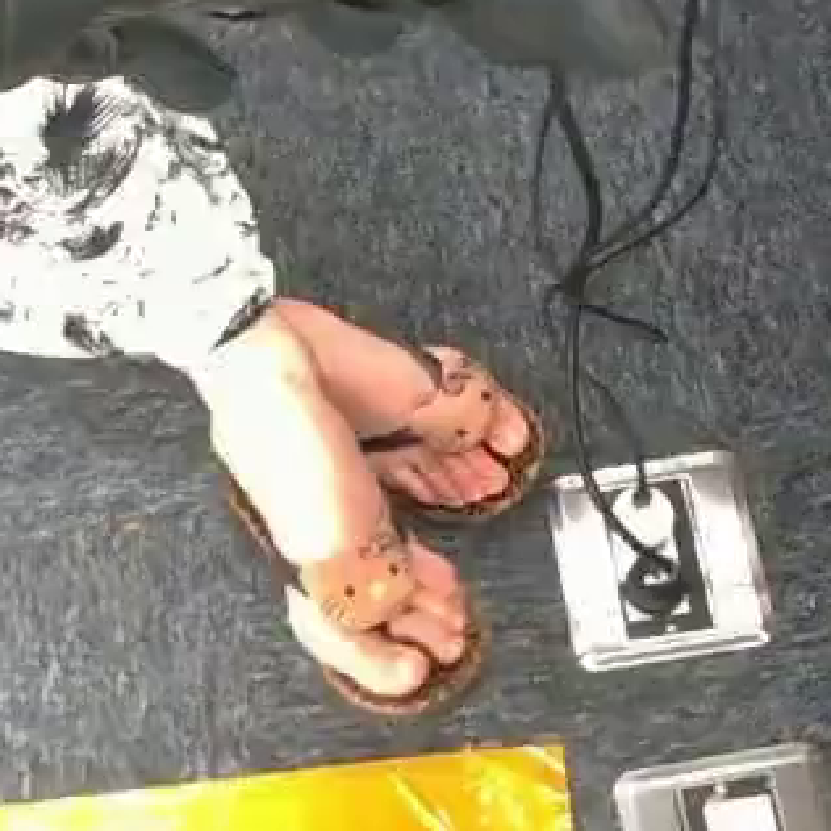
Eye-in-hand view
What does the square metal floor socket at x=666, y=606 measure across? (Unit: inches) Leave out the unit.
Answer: 4.8
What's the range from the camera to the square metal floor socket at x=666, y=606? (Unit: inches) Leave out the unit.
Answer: 27.4
